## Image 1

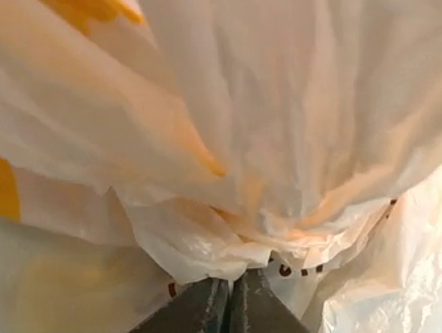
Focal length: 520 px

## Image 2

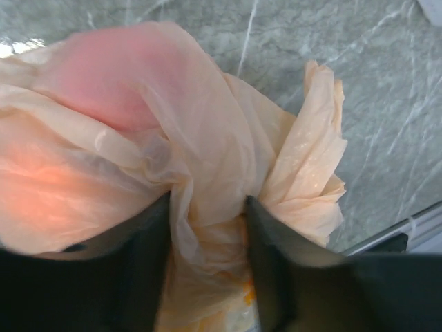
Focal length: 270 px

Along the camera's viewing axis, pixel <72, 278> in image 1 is twenty centimetres out.
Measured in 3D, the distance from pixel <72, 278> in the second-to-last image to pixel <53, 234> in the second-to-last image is two centimetres.
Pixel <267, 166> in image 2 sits sixteen centimetres from the camera.
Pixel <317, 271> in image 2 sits four centimetres from the camera.
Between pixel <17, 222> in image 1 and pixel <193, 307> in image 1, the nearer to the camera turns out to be pixel <193, 307> in image 1.
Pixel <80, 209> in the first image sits nineteen centimetres from the camera.
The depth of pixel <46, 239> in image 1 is twenty centimetres.
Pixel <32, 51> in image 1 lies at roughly fifteen centimetres from the camera.
